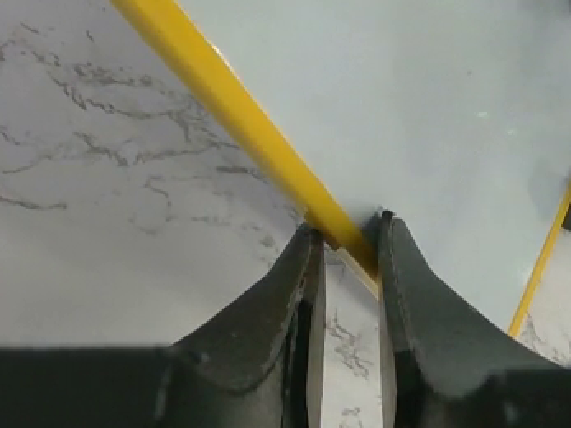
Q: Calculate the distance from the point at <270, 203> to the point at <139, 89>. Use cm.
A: Looks like 5.9 cm.
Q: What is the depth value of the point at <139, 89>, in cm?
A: Its depth is about 22.1 cm.
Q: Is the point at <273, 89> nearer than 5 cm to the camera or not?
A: No.
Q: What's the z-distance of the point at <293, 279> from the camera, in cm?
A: It's about 11.3 cm away.
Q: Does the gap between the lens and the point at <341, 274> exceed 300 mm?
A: No.
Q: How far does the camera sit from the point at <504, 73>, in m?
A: Somewhere near 0.176 m.
